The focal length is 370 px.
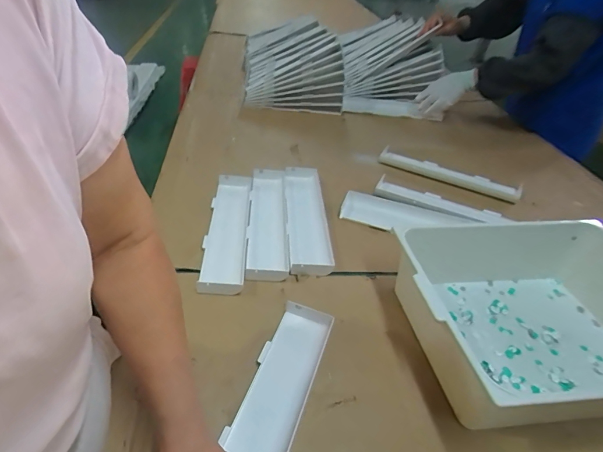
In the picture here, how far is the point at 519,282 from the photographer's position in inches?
27.35

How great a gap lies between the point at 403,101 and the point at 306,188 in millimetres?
650

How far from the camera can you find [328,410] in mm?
476

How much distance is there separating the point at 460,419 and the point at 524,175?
0.804 m

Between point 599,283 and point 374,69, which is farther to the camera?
point 374,69

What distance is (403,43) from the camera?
4.394ft

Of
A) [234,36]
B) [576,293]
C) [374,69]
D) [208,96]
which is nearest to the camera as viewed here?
[576,293]

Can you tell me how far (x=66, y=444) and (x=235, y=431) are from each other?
0.208m

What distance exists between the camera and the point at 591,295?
0.668 meters

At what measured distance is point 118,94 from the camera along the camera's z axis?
255mm

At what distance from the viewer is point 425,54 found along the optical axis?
128.5 centimetres

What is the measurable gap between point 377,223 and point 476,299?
0.834 ft

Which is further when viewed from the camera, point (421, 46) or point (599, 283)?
point (421, 46)

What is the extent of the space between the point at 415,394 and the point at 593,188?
77.6cm

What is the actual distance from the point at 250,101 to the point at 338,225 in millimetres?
662

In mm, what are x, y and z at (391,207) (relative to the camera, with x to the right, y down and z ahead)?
(189, -39, 824)

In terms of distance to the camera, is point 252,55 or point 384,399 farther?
point 252,55

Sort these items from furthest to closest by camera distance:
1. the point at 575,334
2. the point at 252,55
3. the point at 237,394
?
the point at 252,55
the point at 575,334
the point at 237,394

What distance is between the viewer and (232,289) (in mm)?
606

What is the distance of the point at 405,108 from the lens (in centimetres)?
130.2

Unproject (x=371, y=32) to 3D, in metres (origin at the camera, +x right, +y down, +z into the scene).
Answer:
(0.289, -0.819, 1.618)

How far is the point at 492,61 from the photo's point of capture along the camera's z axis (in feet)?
3.707

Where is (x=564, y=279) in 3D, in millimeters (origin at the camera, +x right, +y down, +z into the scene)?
(451, 92, 694)
